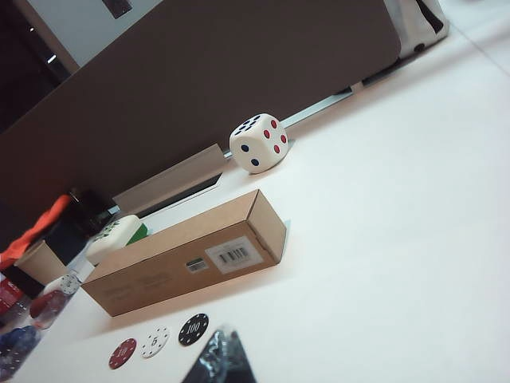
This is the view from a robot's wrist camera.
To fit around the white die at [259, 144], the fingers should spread 11.0 centimeters.
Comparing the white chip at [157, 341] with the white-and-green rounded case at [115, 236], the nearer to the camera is the white chip.
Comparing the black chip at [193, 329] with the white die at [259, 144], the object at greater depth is the white die.
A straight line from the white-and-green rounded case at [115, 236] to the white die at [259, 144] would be 31.0 centimeters long.
